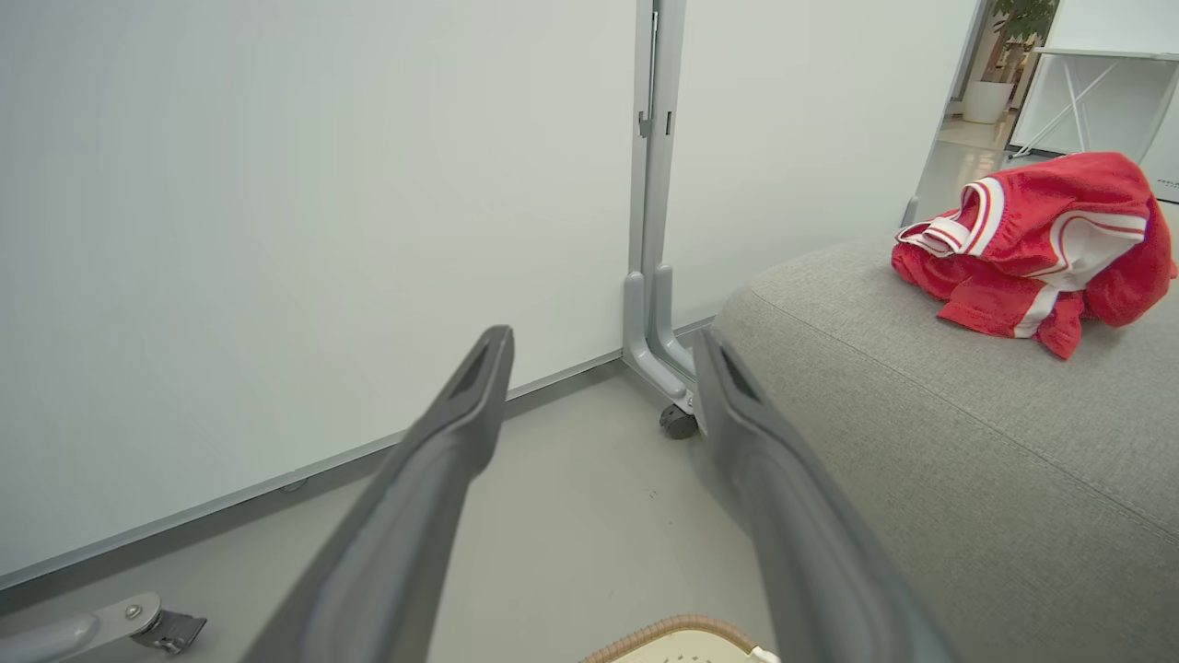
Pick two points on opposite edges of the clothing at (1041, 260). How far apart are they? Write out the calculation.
Physical span ~ 15.4 cm
Opposite edges: (993, 175), (1080, 329)
Apparent span = sqrt((1080 - 993)**2 + (329 - 175)**2) = 177 px
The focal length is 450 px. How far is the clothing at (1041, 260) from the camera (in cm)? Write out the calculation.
Distance = focal length * physical span / apparent span = 450 * 15.4 / 177 = 39.2 cm
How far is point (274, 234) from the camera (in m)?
0.486
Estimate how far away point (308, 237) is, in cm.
50.4
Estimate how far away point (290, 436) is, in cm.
59.0
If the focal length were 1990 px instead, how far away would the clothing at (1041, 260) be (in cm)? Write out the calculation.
Distance = focal length * physical span / apparent span = 1990 * 15.4 / 177 = 173.1 cm
